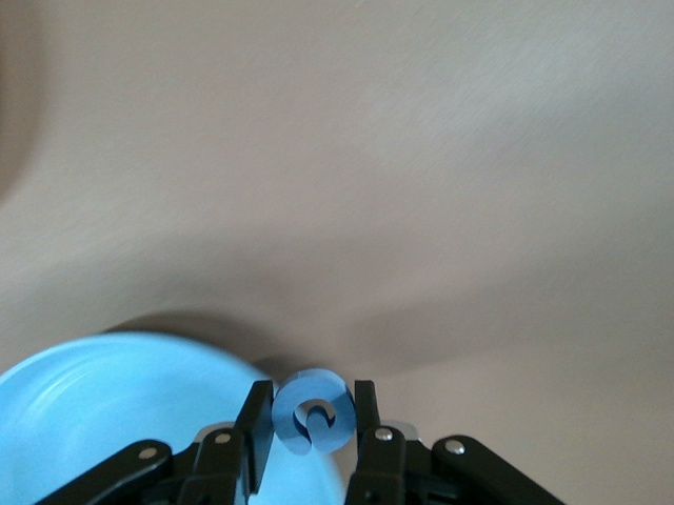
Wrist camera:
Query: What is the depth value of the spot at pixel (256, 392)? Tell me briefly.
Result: Around 14.6 centimetres.
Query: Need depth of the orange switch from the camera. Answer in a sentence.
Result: I don't see the orange switch anywhere in the frame.
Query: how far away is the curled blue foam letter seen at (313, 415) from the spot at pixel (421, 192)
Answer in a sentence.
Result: That's roughly 11.3 centimetres.
